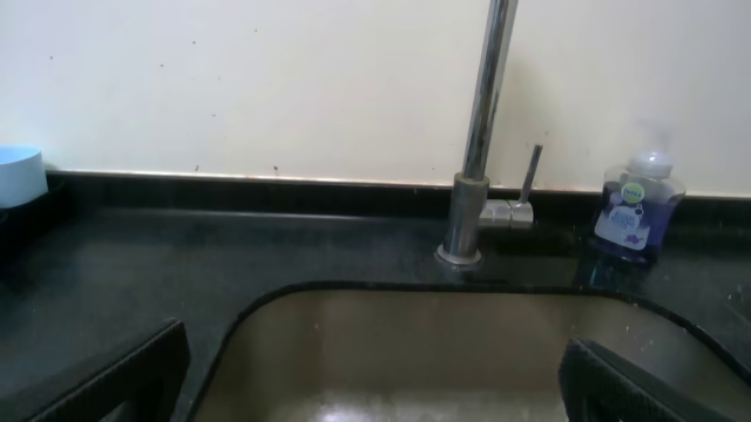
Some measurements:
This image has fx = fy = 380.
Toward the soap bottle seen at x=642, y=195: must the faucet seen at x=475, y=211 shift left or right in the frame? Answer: Right
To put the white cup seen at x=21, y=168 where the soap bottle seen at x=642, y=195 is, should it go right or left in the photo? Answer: Right
